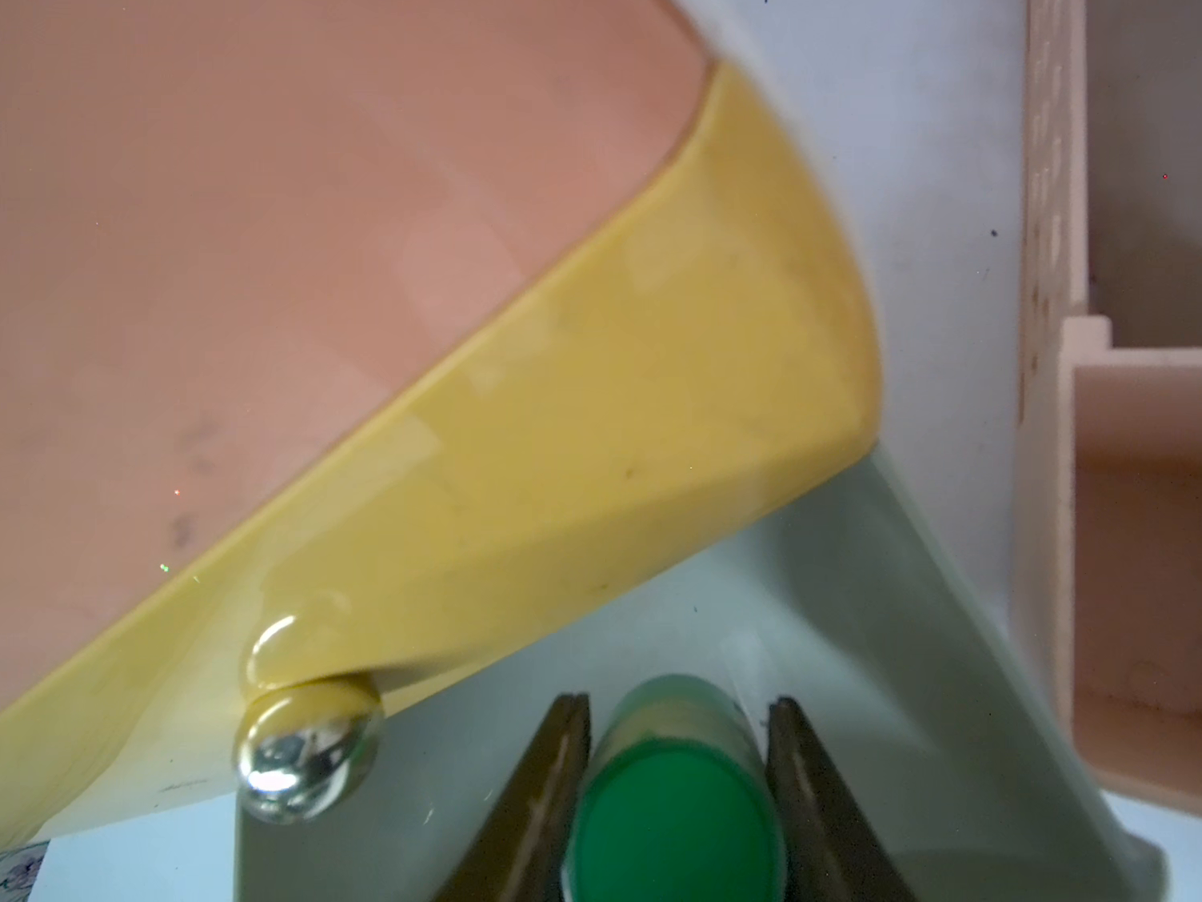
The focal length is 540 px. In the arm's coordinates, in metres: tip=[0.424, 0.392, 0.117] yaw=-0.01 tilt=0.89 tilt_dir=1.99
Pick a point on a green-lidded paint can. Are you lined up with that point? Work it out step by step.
Green-lidded paint can: pixel (677, 815)
Where the gripper would land if it went straight down: (668, 725)
Gap right in the picture: about 0.012 m
Gap up in the picture: about -0.006 m
Picture right, in the arm's axes = (cos(yaw), sin(yaw)) = (cos(-0.01), sin(-0.01)) = (1.000, -0.010)
Picture up, in the arm's axes = (-sin(yaw), cos(yaw)) = (0.010, 1.000)
Move = gap right * picture right + gap up * picture up = 0.012 * (1.000, -0.010) + (-0.006) * (0.010, 1.000) = (0.012, -0.006) m
Goal = tip + move = (0.424, 0.392) + (0.012, -0.006) = (0.436, 0.386) m
Length of the move = sqrt(0.012^2 + (-0.006)^2) = 0.013 m
Lined up (within 0.02 m)? 0.013 < 0.02, so yes
